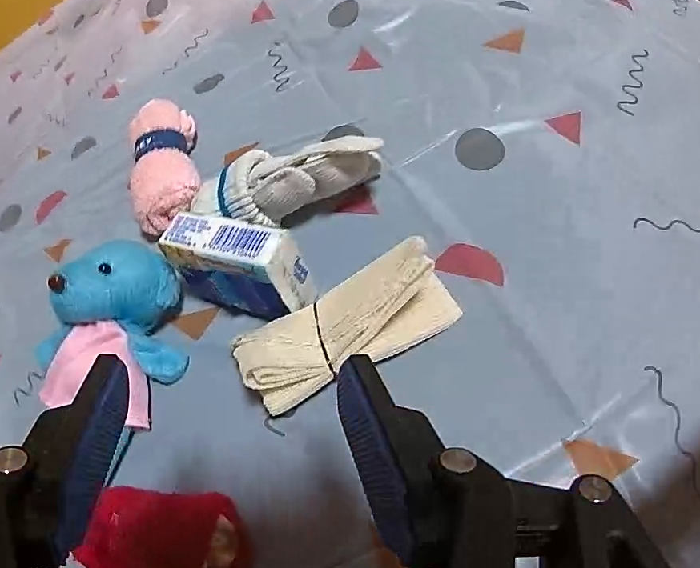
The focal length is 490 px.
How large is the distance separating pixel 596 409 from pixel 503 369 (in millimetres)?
47

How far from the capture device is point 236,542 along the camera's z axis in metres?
0.18

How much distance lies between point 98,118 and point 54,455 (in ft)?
1.47

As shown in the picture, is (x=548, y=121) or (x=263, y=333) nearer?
(x=263, y=333)

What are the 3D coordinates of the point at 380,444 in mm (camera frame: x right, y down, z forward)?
(7, 31, 91)

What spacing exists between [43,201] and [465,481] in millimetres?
433

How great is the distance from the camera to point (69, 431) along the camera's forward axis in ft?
0.26

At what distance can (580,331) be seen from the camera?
0.680 feet

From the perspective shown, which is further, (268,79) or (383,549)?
(268,79)

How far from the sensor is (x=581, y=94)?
28.0cm

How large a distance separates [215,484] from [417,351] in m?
0.11

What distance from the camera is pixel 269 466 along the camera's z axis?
21.3 cm

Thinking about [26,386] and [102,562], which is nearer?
[102,562]

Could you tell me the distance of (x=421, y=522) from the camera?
7.4 centimetres

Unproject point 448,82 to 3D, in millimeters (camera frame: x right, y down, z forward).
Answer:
(74, -136, 316)

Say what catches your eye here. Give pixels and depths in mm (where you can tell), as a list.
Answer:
- red fuzzy roll (167, 547): 172 mm
- pink scarf (85, 357)

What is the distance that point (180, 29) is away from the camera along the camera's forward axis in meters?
0.44

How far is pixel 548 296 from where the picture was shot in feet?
0.73
